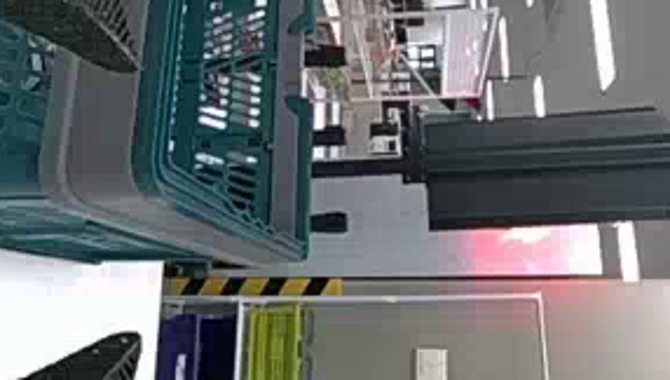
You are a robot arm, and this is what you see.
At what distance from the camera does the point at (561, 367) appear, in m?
1.94 metres
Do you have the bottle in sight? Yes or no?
no
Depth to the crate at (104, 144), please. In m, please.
0.24 metres
